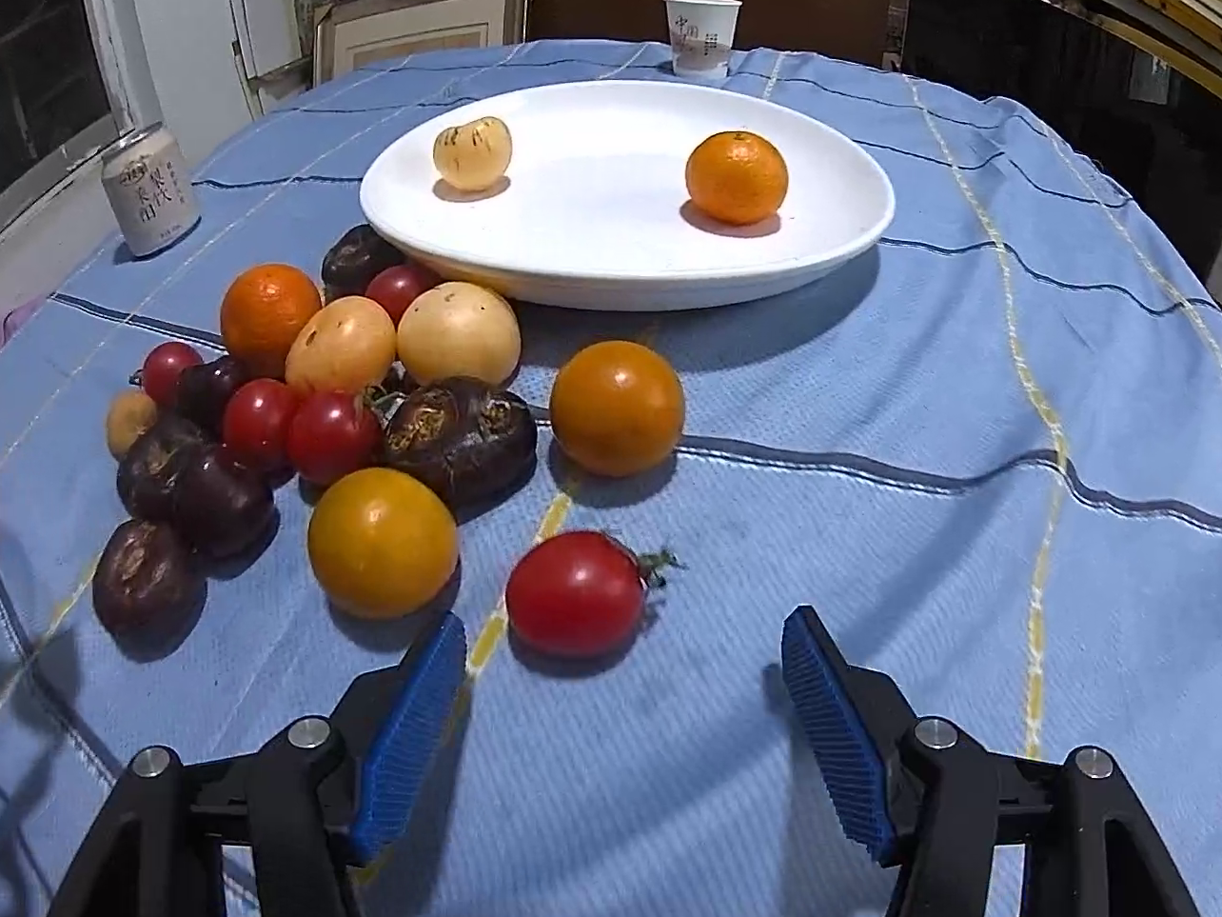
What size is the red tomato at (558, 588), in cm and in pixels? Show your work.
Real size ≈ 3.1 cm
Edge pixels: (515, 566), (638, 628)
Size in the image = √((638 - 515)² + (628 - 566)²) = 138 px
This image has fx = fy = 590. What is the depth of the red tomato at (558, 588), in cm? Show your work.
Distance = focal length × real size / size in the image = 590 × 3.1 / 138 = 13.3 cm
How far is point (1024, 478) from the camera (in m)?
0.149
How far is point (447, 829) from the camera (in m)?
0.107
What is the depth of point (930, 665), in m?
0.122
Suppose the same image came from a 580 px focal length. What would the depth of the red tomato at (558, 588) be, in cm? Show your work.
Distance = focal length × real size / size in the image = 580 × 3.1 / 138 = 13.0 cm
